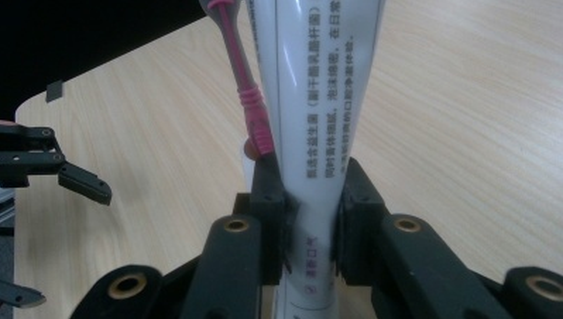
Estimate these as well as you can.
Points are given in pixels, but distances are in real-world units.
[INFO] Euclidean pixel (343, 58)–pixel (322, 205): 36 millimeters
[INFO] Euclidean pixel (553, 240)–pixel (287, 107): 210 millimeters
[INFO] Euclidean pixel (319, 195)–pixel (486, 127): 233 millimeters
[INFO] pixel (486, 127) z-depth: 248 millimeters
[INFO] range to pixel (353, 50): 64 millimeters
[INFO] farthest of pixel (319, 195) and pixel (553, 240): Pixel (553, 240)
